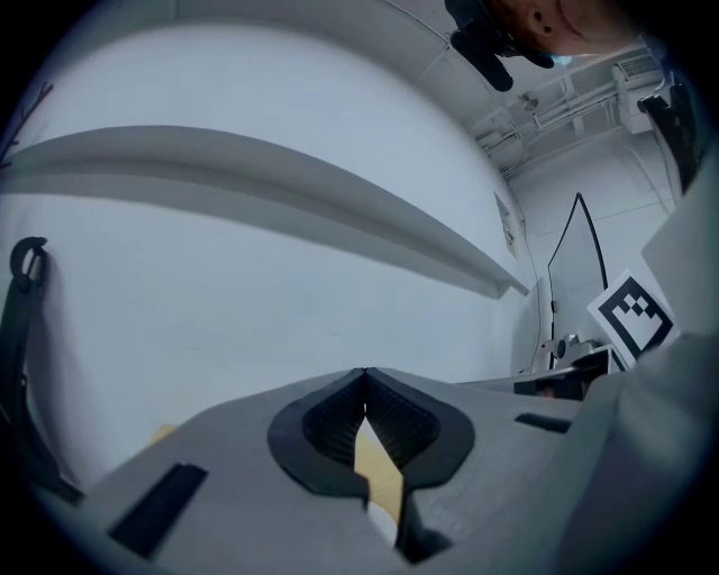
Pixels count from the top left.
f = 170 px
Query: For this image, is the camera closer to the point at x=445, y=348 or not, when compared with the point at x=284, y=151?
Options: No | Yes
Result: No
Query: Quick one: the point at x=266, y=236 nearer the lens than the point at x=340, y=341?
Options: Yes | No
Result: Yes
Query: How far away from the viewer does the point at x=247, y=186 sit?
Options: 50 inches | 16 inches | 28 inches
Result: 16 inches
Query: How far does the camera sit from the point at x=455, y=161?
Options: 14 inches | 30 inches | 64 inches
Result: 30 inches
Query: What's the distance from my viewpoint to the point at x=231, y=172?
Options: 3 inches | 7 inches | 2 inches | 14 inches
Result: 14 inches
